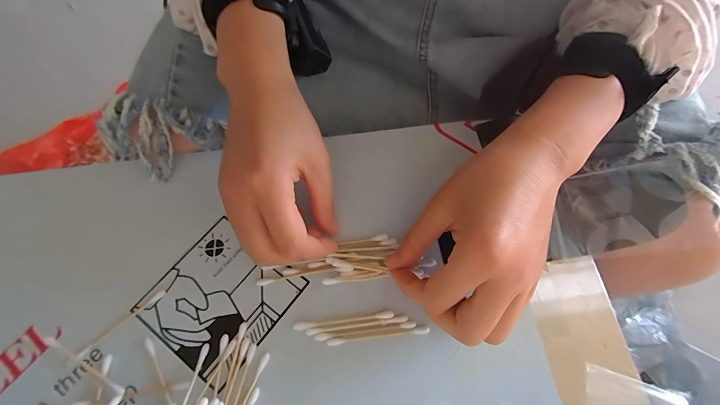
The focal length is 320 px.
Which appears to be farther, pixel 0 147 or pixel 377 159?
pixel 0 147

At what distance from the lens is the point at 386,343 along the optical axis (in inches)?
8.69

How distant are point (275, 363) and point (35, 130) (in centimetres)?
156.1

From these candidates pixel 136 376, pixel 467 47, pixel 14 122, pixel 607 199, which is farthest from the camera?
pixel 14 122

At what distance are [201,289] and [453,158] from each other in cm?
22.8

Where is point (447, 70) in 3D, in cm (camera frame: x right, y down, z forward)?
(7.9, -11.8, 28.5)

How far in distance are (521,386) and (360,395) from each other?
0.108 meters

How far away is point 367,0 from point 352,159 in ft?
0.492

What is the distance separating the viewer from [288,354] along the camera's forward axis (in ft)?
0.719

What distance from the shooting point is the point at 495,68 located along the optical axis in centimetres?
28.2

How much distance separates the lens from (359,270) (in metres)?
0.237

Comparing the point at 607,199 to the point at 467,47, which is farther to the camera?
the point at 467,47

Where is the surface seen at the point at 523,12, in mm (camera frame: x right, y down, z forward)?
(141, -164, 273)

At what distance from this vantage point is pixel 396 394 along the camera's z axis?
209mm

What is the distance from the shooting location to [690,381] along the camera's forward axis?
1.815ft

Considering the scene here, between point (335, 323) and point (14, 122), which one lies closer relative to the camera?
point (335, 323)

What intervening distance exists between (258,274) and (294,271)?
0.091 ft

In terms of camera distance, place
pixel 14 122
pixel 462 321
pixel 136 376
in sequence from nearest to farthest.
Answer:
pixel 462 321, pixel 136 376, pixel 14 122

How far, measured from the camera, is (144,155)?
265 mm

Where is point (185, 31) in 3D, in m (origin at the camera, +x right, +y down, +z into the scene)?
(-0.142, -0.139, 0.258)

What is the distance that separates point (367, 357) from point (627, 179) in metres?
0.235

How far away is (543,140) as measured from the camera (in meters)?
0.192

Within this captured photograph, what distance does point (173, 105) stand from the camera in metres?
0.248
